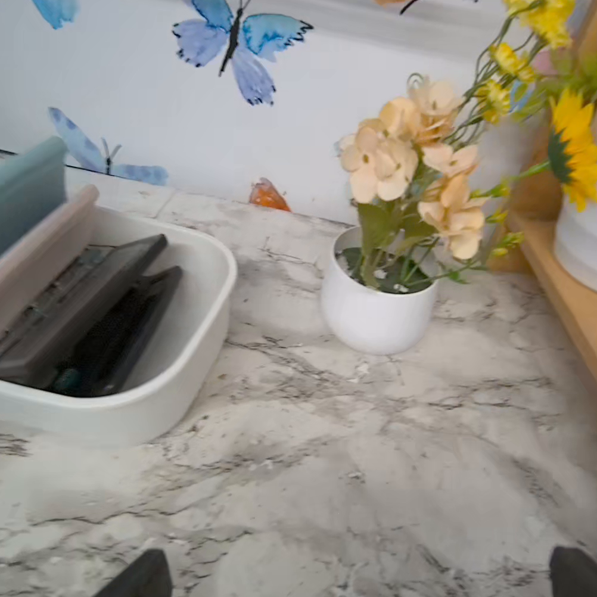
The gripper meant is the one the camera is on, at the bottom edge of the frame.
tool tip to the box at pixel (123, 414) along axis: 125 millimetres
the box at pixel (123, 414) L/R of the fingertips: left
